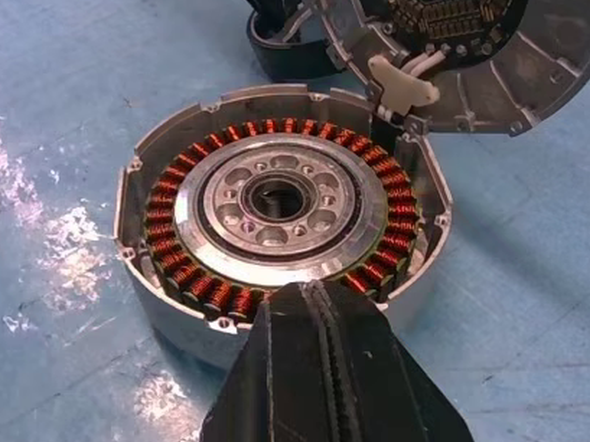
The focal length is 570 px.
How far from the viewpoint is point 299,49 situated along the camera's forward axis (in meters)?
0.248

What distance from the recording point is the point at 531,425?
0.155 meters

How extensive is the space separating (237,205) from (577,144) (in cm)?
13.9

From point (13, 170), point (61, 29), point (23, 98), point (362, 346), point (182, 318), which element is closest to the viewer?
point (362, 346)

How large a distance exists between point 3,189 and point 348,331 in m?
0.188

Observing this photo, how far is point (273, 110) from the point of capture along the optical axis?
20.0 centimetres

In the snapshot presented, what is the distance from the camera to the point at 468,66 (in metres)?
0.158

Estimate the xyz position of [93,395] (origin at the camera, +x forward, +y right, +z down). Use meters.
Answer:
(0.160, -0.059, 0.051)

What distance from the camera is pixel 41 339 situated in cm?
17.2

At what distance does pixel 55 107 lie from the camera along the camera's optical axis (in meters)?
0.254

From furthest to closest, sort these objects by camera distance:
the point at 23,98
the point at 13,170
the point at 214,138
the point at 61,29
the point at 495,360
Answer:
the point at 61,29 > the point at 23,98 > the point at 13,170 > the point at 214,138 > the point at 495,360

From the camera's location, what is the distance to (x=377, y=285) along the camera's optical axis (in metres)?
0.153

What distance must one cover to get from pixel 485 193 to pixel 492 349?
62mm

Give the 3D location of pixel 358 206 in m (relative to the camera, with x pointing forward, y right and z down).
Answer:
(0.167, 0.018, -0.004)

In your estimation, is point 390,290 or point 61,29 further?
point 61,29

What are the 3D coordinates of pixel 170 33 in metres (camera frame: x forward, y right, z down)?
(0.291, -0.064, -0.097)

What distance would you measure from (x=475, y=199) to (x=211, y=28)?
16.5 centimetres

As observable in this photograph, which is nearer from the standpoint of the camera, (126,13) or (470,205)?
(470,205)

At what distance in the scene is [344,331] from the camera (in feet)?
0.262

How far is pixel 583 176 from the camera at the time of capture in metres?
0.215

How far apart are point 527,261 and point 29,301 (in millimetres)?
164

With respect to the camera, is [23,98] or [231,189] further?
[23,98]

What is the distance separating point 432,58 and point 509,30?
0.024m
